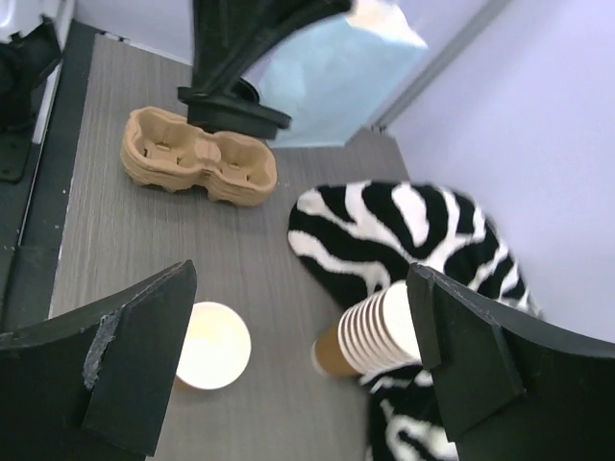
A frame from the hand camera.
true distance the point at column 22, row 208 to the point at column 98, row 124: 17.2 centimetres
depth to the point at column 573, row 433: 6.3 centimetres
deeper object, the point at column 473, row 327 vs the point at column 424, row 71: the point at column 424, row 71
further back: the point at column 28, row 284 or the point at column 313, row 363: the point at column 313, row 363
depth reading for the point at column 22, row 208: 43.8 centimetres
the point at column 98, row 124 camera range: 54.7 centimetres
